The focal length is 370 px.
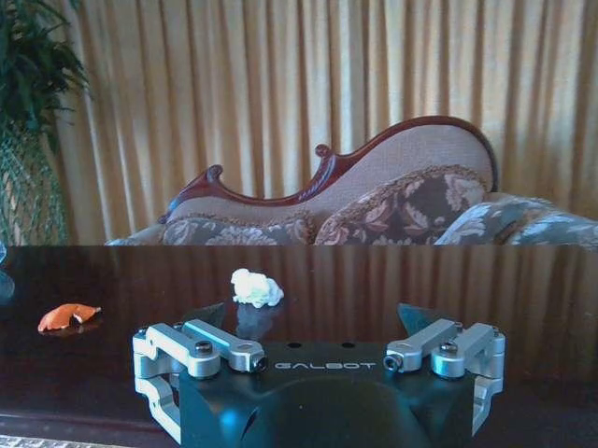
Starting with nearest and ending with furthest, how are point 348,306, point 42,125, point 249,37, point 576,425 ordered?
point 576,425 → point 348,306 → point 42,125 → point 249,37

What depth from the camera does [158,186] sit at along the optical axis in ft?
8.381

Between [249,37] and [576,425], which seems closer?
[576,425]

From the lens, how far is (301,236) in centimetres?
167.0

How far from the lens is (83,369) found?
338 mm

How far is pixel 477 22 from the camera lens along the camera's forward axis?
6.727 ft

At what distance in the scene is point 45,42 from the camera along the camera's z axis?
1.811 meters

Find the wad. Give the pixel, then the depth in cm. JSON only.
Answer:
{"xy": [257, 288], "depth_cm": 43.2}

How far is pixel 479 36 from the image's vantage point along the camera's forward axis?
6.771 ft

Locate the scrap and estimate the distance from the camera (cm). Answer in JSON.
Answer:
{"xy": [68, 316], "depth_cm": 42.1}

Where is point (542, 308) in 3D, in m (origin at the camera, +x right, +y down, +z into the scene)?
(0.276, 0.092, 0.405)

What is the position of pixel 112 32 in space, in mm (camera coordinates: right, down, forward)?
(-1177, -1252, 2333)

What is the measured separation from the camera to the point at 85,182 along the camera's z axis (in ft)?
8.533

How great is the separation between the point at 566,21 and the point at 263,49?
169.4cm

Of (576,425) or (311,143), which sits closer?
(576,425)

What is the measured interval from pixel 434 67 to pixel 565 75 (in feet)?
2.296

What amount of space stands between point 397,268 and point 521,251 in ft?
0.719

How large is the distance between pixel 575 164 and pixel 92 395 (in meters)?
2.572

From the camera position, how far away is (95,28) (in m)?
2.341
